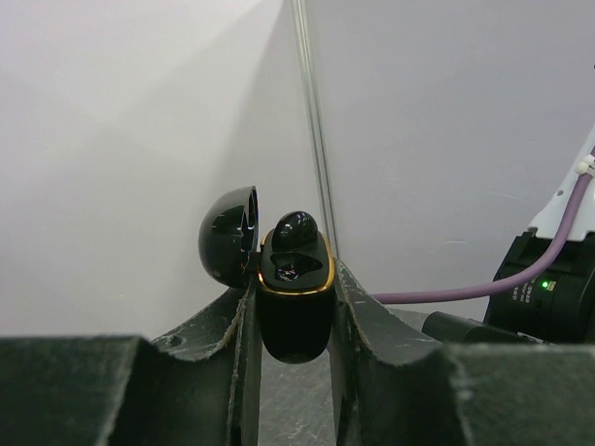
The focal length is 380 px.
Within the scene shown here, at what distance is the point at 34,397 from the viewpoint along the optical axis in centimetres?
3.2

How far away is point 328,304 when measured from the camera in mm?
121

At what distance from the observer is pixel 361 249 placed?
104.6 cm

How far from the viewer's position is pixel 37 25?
60.8 centimetres

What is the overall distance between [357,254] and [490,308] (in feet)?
2.526

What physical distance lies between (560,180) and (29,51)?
93.0 centimetres

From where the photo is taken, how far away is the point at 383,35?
2.873 feet

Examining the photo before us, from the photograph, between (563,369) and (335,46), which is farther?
(335,46)

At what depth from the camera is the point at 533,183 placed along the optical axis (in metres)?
0.721

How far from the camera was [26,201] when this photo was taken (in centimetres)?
60.5

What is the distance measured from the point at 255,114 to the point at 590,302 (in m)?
0.818

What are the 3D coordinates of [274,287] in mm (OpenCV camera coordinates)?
(-7, 20, 119)

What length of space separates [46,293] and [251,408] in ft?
2.179

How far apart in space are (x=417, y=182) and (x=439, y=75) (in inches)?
9.35

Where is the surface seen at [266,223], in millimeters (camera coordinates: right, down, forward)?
(-76, 2, 955)

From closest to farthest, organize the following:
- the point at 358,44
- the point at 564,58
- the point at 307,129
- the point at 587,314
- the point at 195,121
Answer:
the point at 587,314
the point at 564,58
the point at 195,121
the point at 358,44
the point at 307,129

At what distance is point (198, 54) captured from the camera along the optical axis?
821mm

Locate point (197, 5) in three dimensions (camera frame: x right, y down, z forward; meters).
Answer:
(-0.215, -0.469, 0.817)

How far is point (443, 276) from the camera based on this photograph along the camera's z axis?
2.895ft

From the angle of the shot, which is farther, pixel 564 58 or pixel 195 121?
pixel 195 121

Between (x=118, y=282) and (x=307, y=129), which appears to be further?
(x=307, y=129)

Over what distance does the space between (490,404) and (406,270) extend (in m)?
0.963

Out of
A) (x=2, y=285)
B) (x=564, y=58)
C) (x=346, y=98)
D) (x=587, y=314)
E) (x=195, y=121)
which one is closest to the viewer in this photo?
(x=587, y=314)
